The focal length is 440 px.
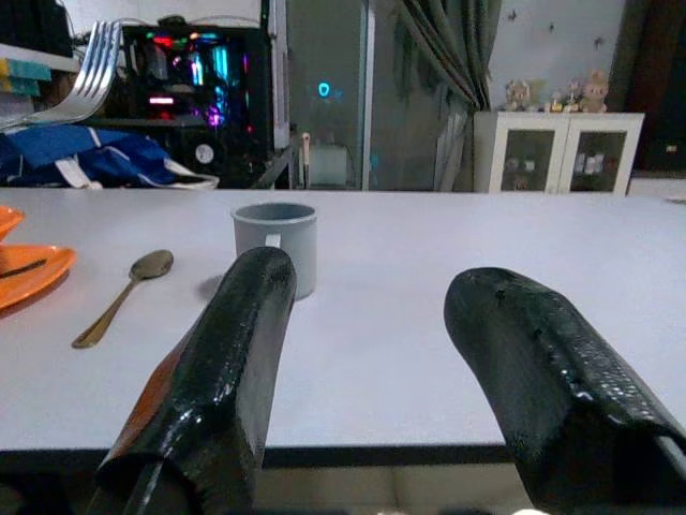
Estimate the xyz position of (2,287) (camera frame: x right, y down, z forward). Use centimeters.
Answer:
(-33.3, 3.3, 42.3)

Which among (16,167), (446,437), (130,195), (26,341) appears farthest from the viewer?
(16,167)

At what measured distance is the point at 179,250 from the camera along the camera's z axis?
530mm

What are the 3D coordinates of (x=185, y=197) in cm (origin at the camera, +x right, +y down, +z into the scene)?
(-30.0, -10.4, 82.3)

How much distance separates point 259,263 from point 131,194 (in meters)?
0.87

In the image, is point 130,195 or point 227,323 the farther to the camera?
point 130,195

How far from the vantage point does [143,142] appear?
42.58 inches

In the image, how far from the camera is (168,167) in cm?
108.7

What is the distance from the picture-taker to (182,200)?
0.80 m

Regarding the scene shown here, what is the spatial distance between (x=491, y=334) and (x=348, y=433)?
18.6 cm

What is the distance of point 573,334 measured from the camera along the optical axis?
0.07 m

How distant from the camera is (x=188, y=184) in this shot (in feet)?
3.58

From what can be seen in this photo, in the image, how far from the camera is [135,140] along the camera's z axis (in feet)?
3.51

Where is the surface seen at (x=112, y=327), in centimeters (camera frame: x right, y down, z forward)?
(-18.8, 6.1, 35.0)

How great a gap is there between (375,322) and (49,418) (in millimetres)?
232

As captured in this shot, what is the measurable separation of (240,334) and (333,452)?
0.19m

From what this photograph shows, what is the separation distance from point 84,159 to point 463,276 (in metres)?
1.14

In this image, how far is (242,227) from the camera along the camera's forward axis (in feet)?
1.29

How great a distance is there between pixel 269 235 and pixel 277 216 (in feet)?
0.27

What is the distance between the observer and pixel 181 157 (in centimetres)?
121.7

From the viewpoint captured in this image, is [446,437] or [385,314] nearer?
[446,437]

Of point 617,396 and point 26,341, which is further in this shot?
point 26,341

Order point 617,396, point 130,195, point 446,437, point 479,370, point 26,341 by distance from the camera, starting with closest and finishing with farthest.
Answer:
point 617,396, point 479,370, point 446,437, point 26,341, point 130,195
